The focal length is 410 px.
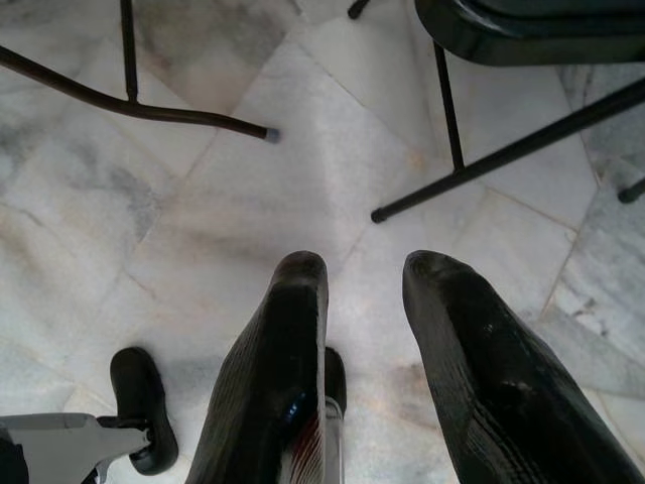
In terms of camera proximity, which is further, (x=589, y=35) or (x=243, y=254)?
(x=243, y=254)

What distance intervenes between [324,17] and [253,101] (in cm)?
21.2

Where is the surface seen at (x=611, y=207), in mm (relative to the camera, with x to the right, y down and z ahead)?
(482, -56, 680)

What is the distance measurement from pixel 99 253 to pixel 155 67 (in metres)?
0.359

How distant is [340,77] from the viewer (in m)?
0.732

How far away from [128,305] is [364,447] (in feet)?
1.433

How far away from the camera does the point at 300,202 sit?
0.689 metres

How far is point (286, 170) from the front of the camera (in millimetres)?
700

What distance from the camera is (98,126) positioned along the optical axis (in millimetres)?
733

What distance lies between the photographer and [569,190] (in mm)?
686

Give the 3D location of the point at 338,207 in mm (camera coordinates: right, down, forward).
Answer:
(25, -55, 685)

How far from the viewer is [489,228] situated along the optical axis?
2.216ft

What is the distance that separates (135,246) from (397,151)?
0.472 meters

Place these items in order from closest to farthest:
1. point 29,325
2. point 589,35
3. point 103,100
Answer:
point 589,35, point 103,100, point 29,325

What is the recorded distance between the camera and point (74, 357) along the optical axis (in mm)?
654

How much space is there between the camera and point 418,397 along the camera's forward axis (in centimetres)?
62.7

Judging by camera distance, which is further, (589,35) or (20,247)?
(20,247)

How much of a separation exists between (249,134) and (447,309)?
2.147ft

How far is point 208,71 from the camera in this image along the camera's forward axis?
29.39 inches

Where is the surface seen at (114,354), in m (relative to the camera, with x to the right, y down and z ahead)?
(-0.334, 0.182, 0.650)

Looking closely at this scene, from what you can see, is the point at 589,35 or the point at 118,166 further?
the point at 118,166

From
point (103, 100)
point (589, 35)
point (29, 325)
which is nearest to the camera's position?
point (589, 35)

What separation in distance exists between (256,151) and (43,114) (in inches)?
16.03
